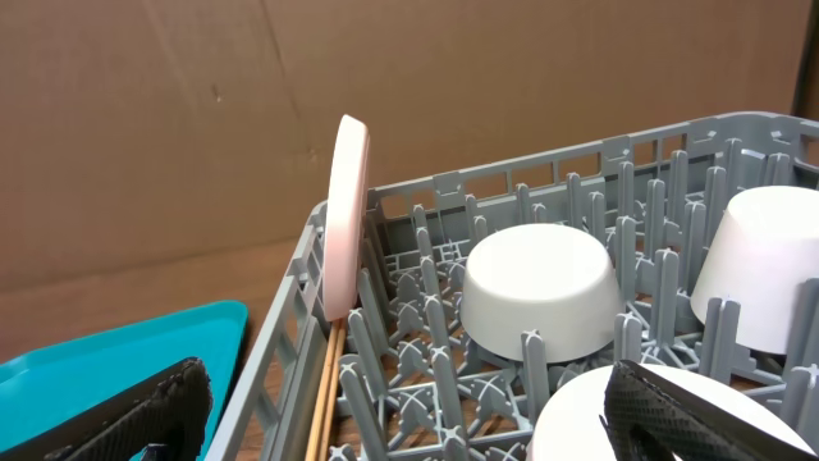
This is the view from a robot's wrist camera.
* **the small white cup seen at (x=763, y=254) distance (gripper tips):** 25.2 centimeters
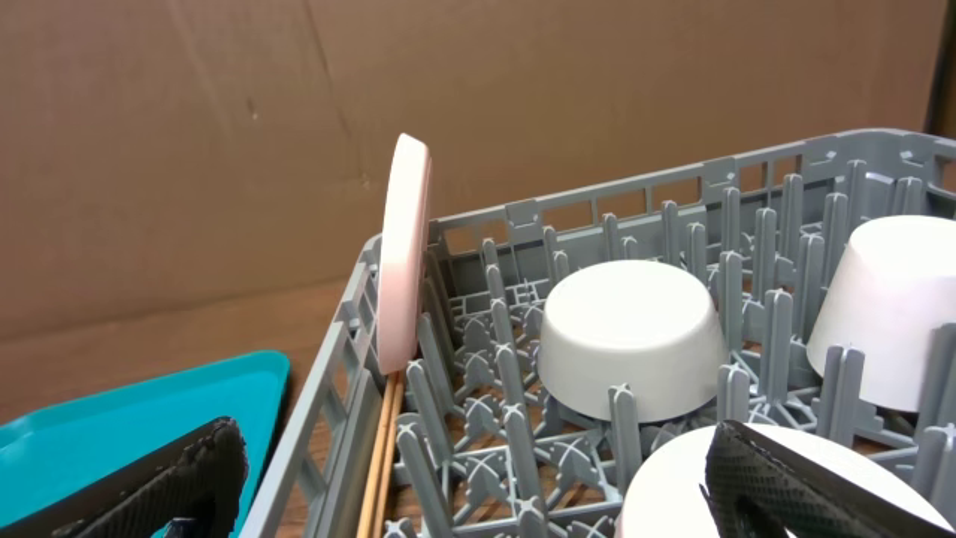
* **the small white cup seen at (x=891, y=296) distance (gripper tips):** 25.2 centimeters
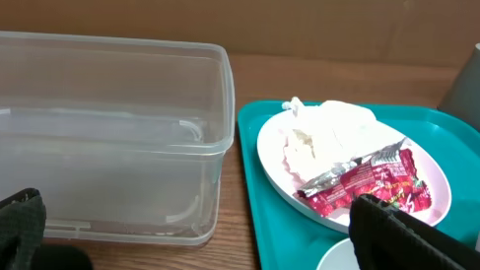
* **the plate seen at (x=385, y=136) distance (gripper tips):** 35.4 centimeters
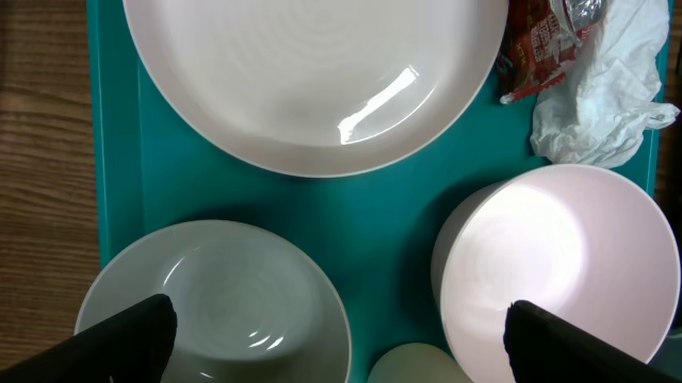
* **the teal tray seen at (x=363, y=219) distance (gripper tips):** 10.4 centimeters
